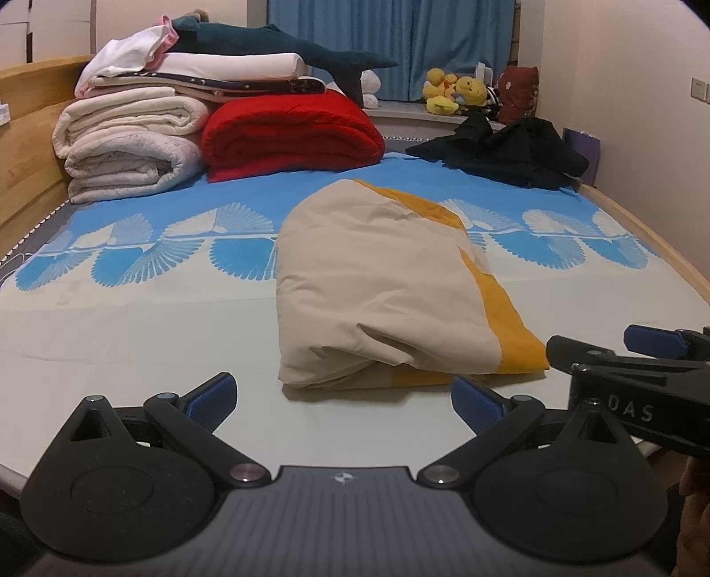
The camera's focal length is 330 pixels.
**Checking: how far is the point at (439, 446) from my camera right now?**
0.313 m

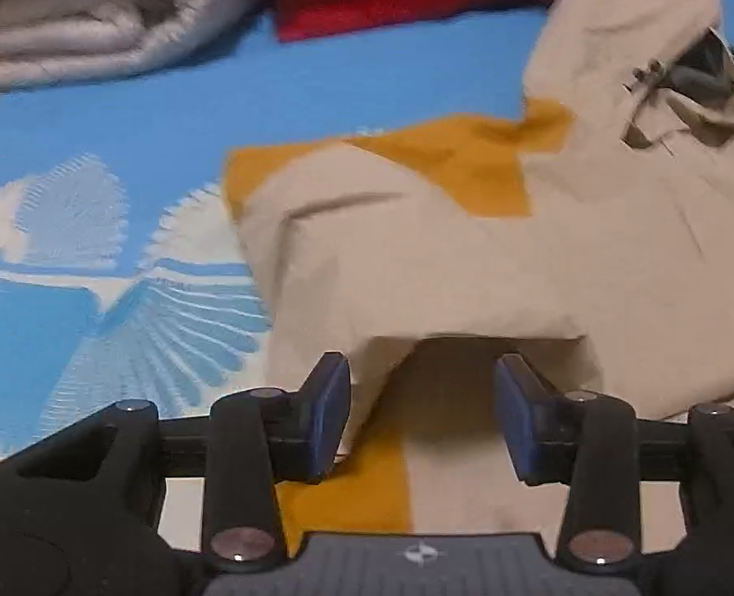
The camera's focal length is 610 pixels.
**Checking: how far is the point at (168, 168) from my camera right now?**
0.536 m

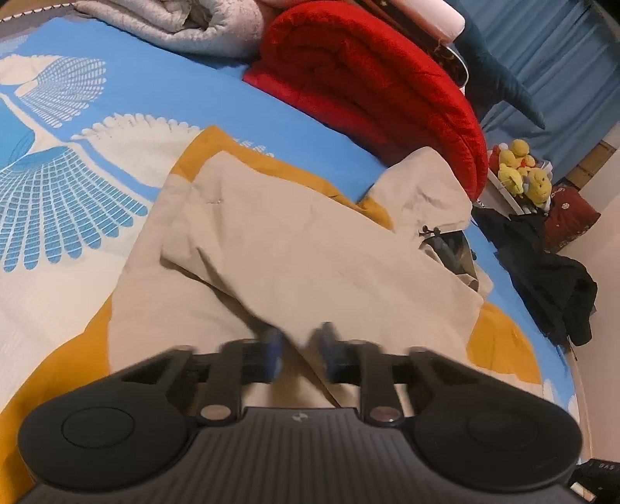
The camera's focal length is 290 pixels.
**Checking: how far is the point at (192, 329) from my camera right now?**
0.147 m

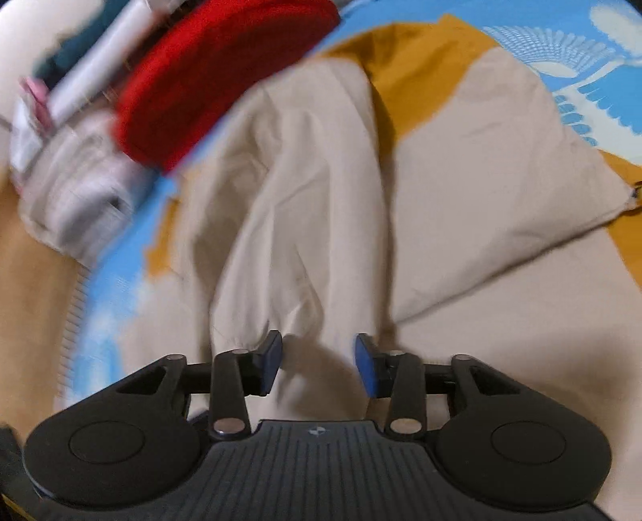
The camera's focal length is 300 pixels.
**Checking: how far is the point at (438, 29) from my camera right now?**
0.224 m

